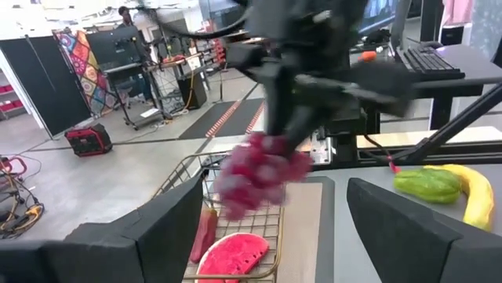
**Question:** L/R offset to the red chilli from the tips?
1) left: 0.095 m 2) right: 0.095 m
**Answer:** 1

**Question:** Is 0.6 m more than the distance from the fingertips to the watermelon slice?
1) No 2) Yes
**Answer:** 2

**Question:** how far do I still have to push forward to be even with the red chilli
1) 0.068 m 2) 0.107 m 3) 0.170 m 4) 0.269 m
**Answer:** 4

